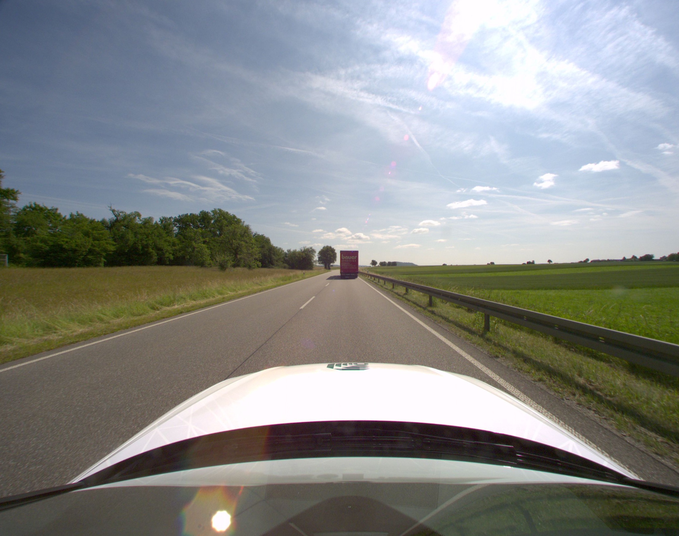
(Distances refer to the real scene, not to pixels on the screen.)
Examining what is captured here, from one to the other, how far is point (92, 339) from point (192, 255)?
72900mm

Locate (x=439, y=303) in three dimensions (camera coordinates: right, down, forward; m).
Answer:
(4.09, 1.55, 10.87)

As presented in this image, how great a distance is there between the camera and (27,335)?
6367mm

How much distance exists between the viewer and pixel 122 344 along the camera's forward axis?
17.7 ft

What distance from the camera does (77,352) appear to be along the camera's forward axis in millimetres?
4882

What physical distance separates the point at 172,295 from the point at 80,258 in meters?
56.8

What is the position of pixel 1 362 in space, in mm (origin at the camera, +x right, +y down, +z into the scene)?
(-5994, 1652, 4443)

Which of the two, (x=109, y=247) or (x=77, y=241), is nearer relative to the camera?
(x=77, y=241)

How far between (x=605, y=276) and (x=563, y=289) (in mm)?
24298

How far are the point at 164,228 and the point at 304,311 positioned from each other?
88.0 m

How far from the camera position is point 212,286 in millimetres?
16832

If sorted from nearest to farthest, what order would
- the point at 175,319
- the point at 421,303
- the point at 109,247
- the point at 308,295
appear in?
1. the point at 175,319
2. the point at 421,303
3. the point at 308,295
4. the point at 109,247

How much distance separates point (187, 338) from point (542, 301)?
29.9m

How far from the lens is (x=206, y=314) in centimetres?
879

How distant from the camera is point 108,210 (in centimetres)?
6499

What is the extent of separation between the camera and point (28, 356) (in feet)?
15.6

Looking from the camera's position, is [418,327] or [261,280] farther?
[261,280]

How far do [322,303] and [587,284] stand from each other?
143ft

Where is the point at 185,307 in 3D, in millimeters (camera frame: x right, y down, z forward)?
(-6520, 1668, 10414)

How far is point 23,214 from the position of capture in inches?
2263

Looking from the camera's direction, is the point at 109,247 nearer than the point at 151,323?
No

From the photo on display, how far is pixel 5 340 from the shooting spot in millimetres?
5968

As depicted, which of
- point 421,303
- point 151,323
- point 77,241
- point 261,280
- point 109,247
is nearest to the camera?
point 151,323
